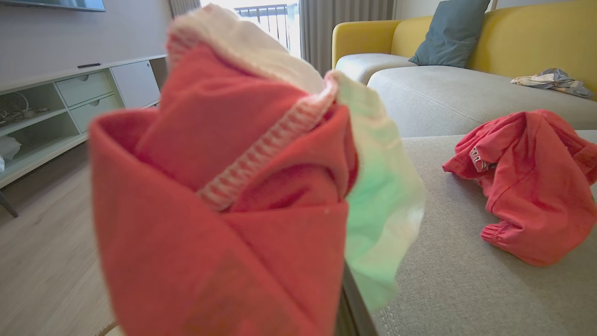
Query: Say the depth of the seat located at 466,289. I need it in inches.
Result: 8.5 inches
Query: how far away is the spot at pixel 538,98 from the camera in this shot
I need it in inches.
Result: 27.8 inches
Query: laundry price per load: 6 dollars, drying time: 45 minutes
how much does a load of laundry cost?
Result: 6 dollars
Query: What's the range from the camera to the spot at pixel 492,256? I need it in inches.
Result: 9.2 inches
Query: What's the z-distance of the low TV cabinet located at 70,103 from the camera? I need it in inches.
Result: 46.5 inches
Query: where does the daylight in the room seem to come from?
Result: the window at the back
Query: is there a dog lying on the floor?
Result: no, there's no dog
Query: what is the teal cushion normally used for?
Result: it's for leaning on or resting against when you sit.
